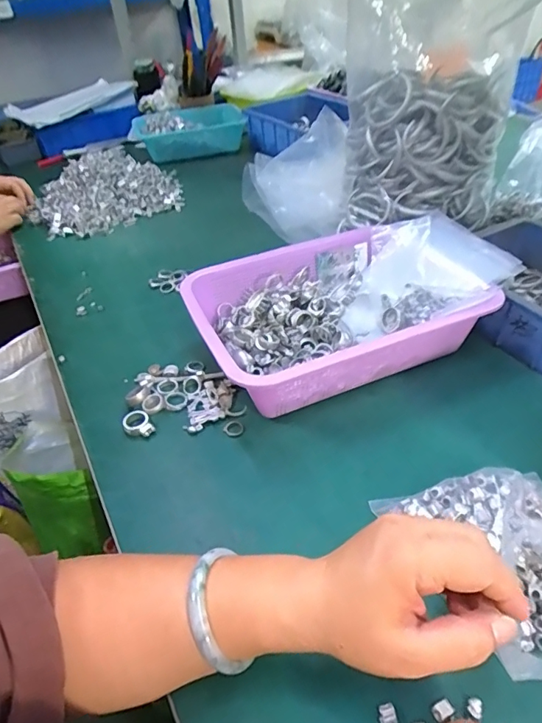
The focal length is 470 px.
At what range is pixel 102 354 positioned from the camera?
56.5cm

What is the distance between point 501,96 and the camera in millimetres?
573

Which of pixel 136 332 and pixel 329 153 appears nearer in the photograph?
pixel 136 332

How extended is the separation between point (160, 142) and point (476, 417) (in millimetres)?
941

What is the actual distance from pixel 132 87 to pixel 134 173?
45.4cm

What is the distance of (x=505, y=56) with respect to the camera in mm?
557

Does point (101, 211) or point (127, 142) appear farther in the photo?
point (127, 142)

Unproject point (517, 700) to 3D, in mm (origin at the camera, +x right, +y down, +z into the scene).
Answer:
(149, 205, 284)

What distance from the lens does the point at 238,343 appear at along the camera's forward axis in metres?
0.521

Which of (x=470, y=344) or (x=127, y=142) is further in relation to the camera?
(x=127, y=142)

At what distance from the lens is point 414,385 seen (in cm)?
50.7

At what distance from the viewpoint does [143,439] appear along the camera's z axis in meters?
0.466

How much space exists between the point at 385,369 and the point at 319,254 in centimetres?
18.2

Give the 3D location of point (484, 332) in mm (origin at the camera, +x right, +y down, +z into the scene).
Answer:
(244, -33, 537)

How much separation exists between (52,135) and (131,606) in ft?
3.669

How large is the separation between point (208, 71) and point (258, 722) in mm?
1404

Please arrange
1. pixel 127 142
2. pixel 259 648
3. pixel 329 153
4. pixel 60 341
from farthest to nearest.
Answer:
pixel 127 142, pixel 329 153, pixel 60 341, pixel 259 648

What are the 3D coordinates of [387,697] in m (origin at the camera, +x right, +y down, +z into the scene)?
(0.071, 0.205, 0.287)

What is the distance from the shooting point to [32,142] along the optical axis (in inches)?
43.64

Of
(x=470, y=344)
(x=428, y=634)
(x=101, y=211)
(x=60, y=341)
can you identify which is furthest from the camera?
(x=101, y=211)

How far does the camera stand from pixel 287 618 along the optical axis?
0.251 m

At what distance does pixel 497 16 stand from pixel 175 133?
73.7 centimetres

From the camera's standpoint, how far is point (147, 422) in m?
0.470
